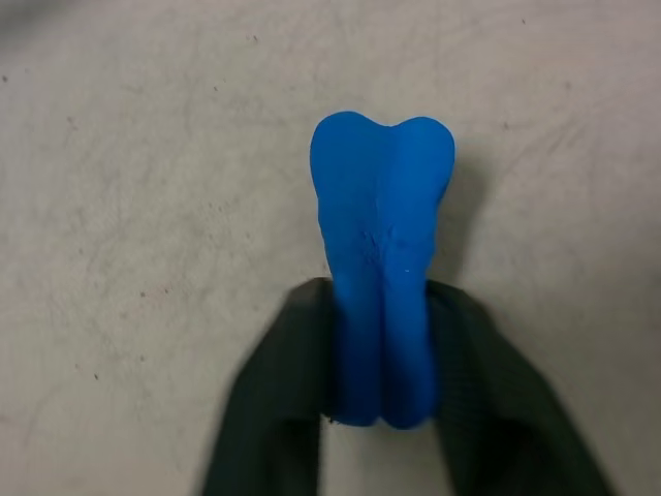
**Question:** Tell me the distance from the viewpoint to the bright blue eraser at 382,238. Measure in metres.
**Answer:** 0.090 metres

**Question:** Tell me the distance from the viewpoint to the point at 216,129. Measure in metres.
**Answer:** 0.129 metres

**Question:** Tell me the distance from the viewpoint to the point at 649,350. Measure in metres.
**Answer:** 0.098 metres

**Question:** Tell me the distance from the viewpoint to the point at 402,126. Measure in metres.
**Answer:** 0.095 metres

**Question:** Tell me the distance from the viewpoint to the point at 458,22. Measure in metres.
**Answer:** 0.130 metres

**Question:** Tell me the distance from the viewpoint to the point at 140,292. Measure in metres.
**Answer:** 0.117 metres

